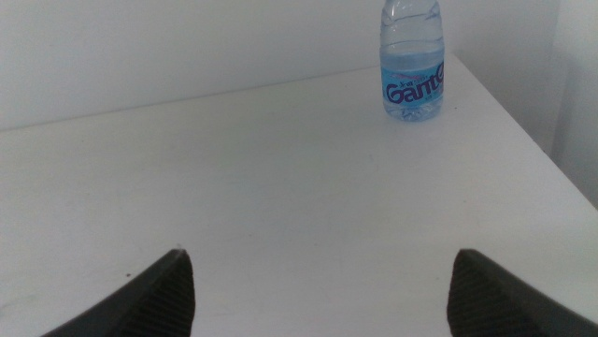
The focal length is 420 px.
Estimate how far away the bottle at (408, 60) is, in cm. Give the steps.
Real span ≈ 6.3 cm
Endpoints: (380, 60), (443, 60)
Span in the image = 443 - 380 = 63 px
Depth = focal length · real span / span in the image = 420 · 6.3 / 63 = 42.0 cm
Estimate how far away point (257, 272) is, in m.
0.322
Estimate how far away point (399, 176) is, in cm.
39.0
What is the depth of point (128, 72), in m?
0.621
